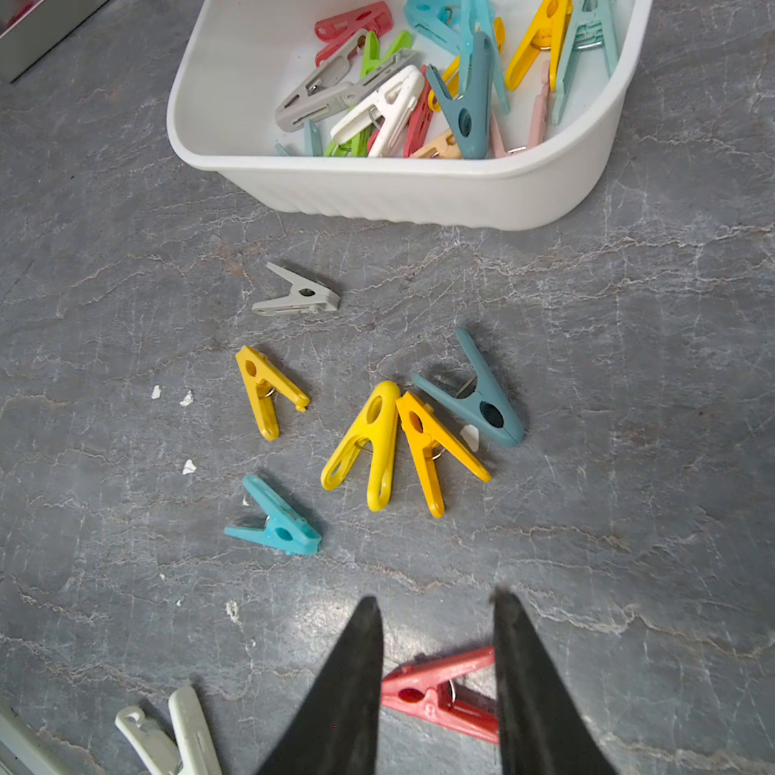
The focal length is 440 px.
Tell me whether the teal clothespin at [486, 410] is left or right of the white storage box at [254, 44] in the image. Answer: Right.
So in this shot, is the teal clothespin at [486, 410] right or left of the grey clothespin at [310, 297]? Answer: Right.
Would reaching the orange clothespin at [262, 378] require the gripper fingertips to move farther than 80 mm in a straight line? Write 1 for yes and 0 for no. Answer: 1
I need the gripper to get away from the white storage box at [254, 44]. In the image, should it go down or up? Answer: Down.
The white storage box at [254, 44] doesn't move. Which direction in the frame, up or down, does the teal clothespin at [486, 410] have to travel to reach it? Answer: Up.
